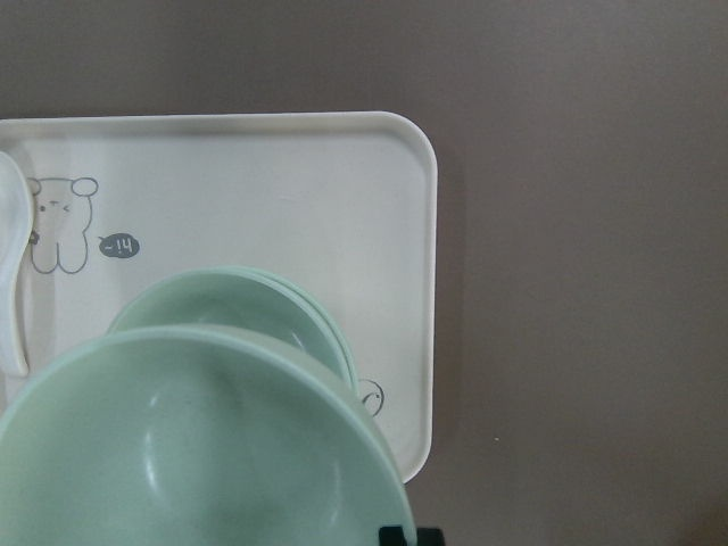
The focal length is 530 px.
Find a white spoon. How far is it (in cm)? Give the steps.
Location: (16, 201)
Opposite edges: (16, 165), (16, 375)
Size in pixels = 375 − 165 = 210 px
Physical size ≈ 13.6 cm
Distance from the camera = focal length × physical size / size in pixels = 530 × 13.6 / 210 = 34.3 cm
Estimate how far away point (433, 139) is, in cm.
30.5
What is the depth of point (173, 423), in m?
0.211
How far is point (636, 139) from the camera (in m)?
0.288
